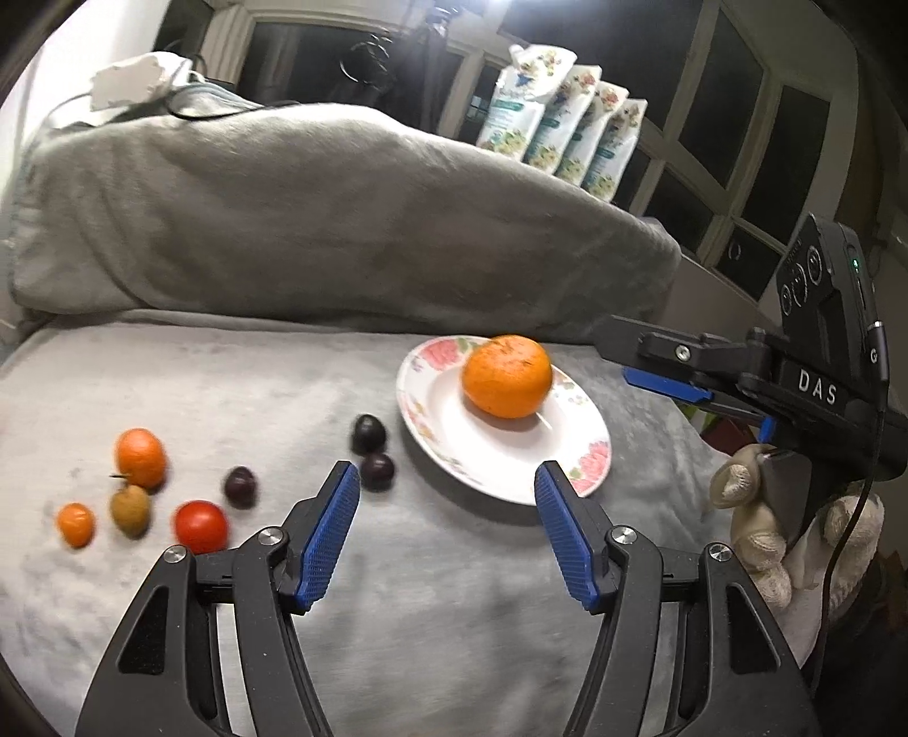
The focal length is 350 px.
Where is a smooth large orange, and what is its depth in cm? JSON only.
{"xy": [505, 377], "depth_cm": 25.6}
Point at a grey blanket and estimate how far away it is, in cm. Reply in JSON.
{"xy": [446, 625], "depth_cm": 15.0}
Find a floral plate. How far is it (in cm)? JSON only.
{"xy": [496, 456], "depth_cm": 25.8}
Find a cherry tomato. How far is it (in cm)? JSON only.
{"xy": [200, 523], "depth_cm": 13.1}
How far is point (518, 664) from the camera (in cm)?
13.8
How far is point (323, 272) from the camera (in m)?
0.28
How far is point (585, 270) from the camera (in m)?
0.39
